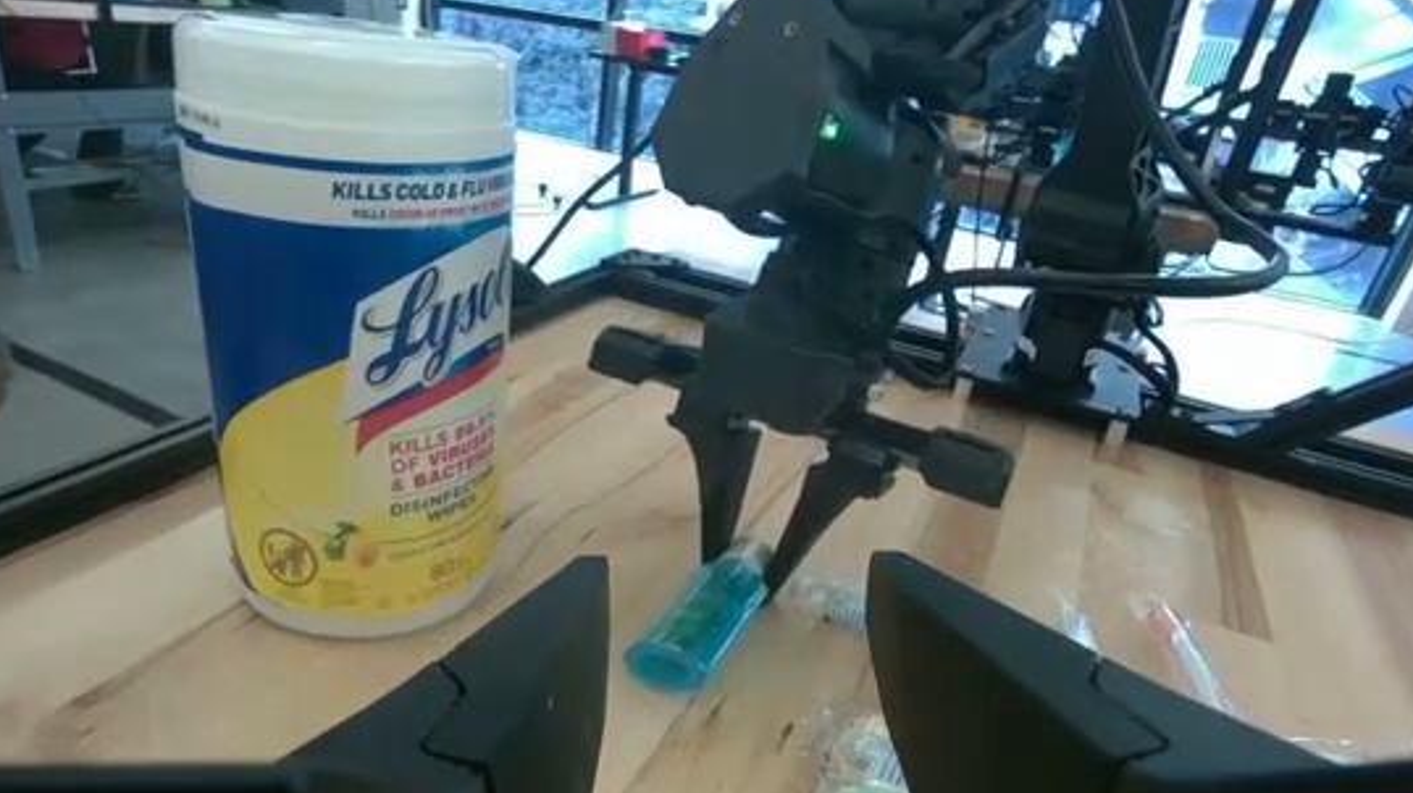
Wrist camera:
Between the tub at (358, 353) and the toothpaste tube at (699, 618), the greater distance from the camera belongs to the toothpaste tube.
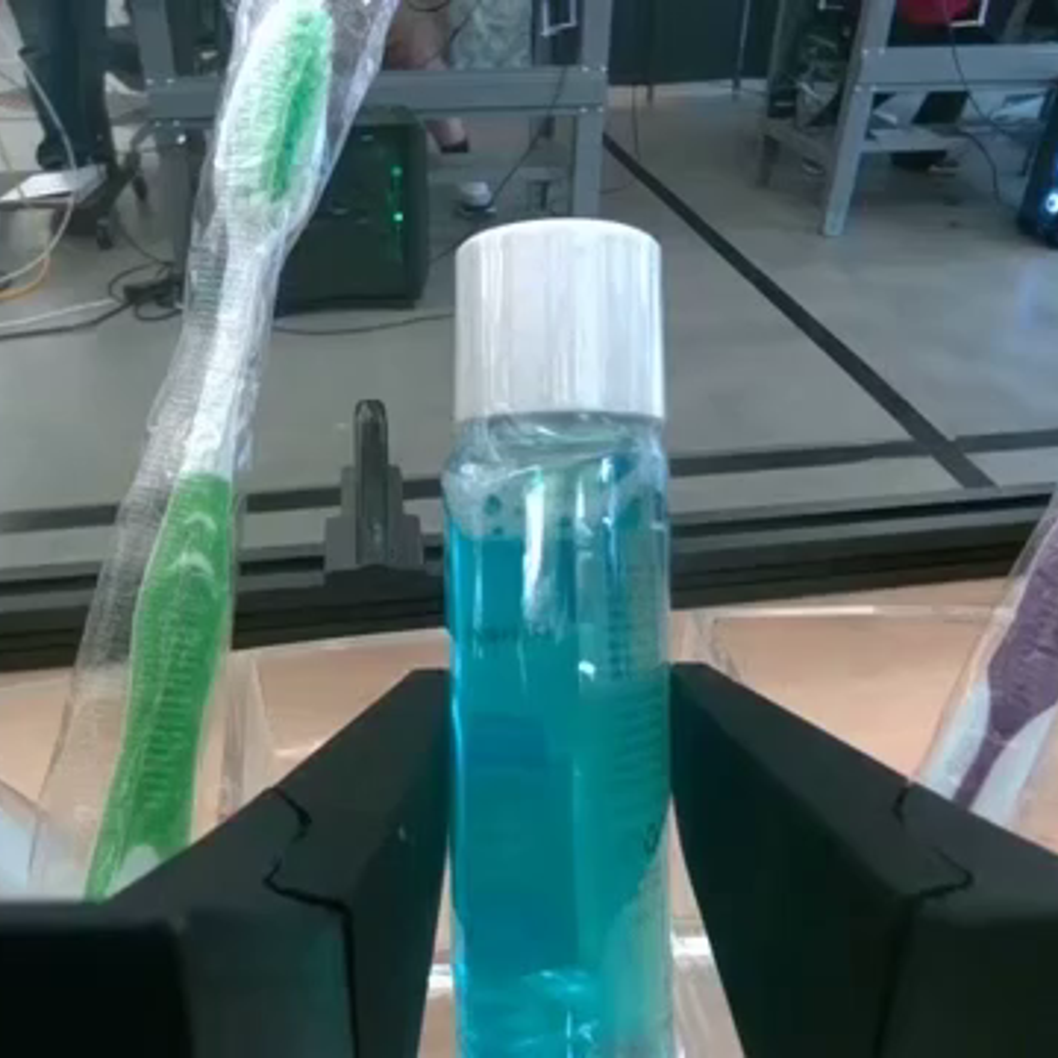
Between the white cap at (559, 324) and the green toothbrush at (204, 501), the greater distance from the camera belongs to the green toothbrush.
